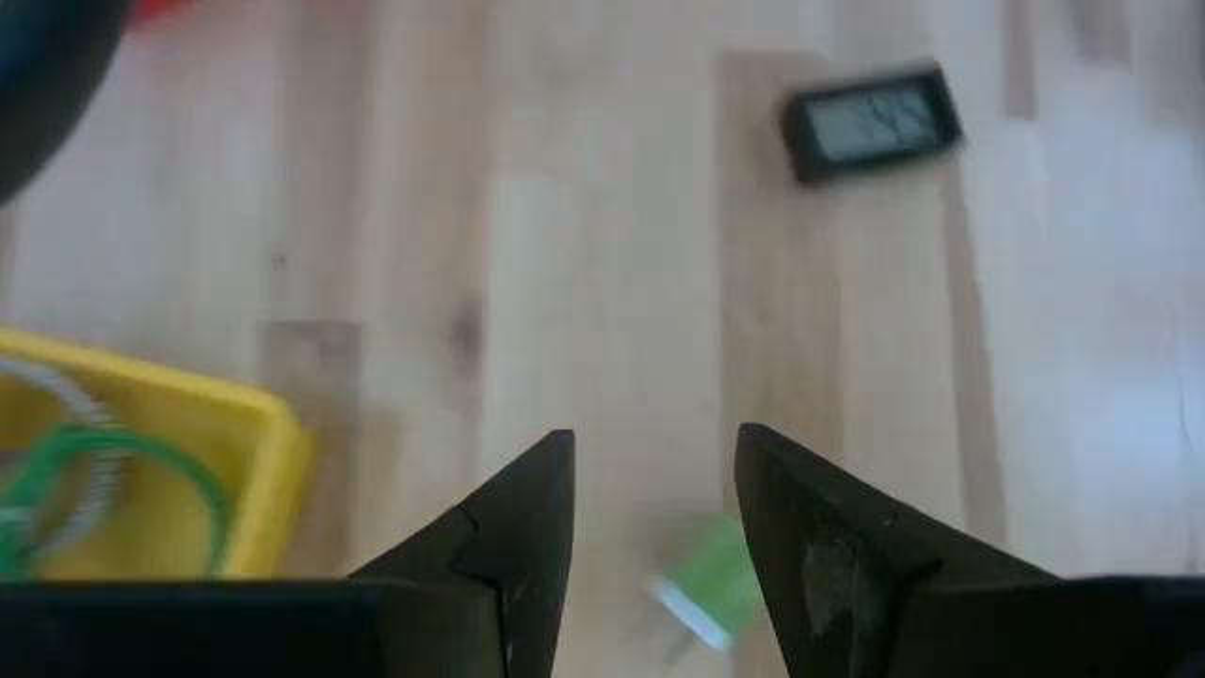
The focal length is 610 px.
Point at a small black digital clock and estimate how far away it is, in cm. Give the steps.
Pixel: (876, 123)
Opposite edges: (786, 142), (954, 105)
Apparent span = √((954 - 786)² + (142 - 105)²) = 172 px
True span ≈ 6.5 cm
Depth = focal length × true span / apparent span = 610 × 6.5 / 172 = 23.1 cm
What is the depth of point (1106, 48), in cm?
25.3
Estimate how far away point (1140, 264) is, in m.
0.24
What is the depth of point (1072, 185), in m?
0.24
